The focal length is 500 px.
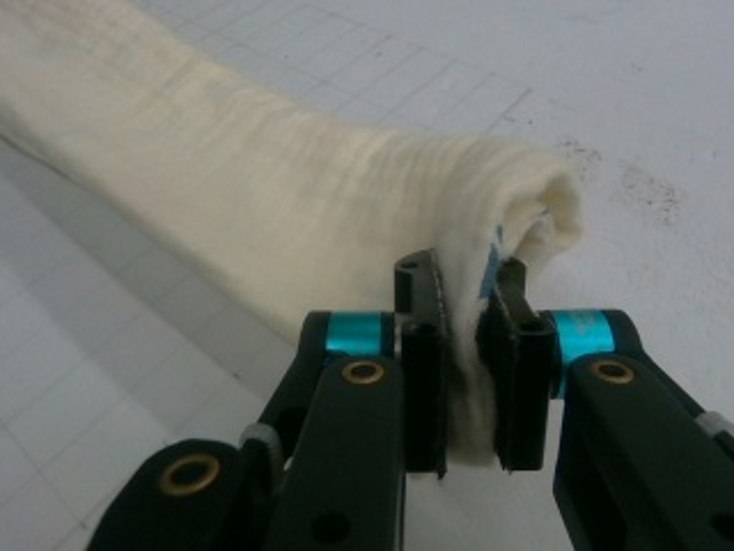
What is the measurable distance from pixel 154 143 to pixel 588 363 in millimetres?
160

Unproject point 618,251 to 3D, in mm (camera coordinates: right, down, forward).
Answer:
(81, -8, 154)

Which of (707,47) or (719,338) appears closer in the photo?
(719,338)

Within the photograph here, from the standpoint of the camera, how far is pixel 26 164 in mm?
207

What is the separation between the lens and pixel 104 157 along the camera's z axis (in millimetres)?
175

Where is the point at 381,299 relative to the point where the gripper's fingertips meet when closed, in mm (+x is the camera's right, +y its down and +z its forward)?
(-13, -2, 27)

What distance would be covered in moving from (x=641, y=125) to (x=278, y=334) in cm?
16.0

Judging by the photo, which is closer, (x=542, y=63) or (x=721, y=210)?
(x=721, y=210)

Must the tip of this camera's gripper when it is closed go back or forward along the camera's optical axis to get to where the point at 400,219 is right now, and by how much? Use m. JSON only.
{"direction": "forward", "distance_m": 0.025}

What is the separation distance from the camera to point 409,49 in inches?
9.25

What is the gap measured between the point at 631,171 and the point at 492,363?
12.7 cm

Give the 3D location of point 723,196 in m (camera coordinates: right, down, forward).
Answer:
(0.124, -0.028, 0.163)

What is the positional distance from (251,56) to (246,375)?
16.8 cm

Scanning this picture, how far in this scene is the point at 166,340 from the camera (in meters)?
0.151

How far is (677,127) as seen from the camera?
18.6 centimetres

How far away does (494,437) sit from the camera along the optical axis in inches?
3.41

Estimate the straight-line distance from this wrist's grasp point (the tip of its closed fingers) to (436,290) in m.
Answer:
0.019

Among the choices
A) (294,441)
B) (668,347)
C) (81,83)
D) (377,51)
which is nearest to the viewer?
(294,441)

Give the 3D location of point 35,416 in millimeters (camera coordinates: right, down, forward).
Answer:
(-89, 38, 141)

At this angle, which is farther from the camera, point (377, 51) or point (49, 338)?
point (377, 51)

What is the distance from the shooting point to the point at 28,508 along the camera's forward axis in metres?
0.126

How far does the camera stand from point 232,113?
0.180 meters

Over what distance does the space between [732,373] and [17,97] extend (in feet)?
0.851

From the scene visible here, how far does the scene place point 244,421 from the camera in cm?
13.4

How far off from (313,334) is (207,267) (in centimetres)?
8.1

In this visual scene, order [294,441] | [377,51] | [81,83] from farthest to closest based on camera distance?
[377,51], [81,83], [294,441]

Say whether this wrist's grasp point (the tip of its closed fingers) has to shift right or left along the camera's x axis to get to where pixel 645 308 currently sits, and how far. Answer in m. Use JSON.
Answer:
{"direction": "right", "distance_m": 0.065}
